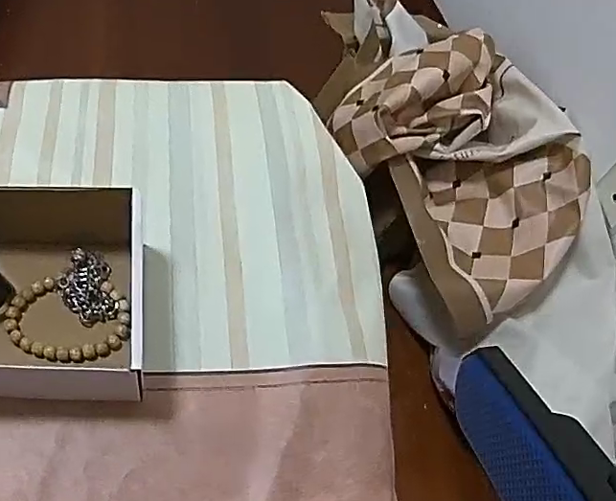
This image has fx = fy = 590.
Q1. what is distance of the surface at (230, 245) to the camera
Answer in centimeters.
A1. The camera is 41.9 centimeters from the surface at (230, 245).

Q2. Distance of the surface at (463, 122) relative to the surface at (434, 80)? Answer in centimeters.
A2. They're about 7.2 centimeters apart.

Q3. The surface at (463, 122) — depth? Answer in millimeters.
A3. Roughly 786 millimeters.

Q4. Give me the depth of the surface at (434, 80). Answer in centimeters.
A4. Looks like 76.0 centimeters.

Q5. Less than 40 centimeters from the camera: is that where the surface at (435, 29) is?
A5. Nope.

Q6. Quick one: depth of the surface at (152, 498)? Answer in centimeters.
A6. Approximately 32.5 centimeters.

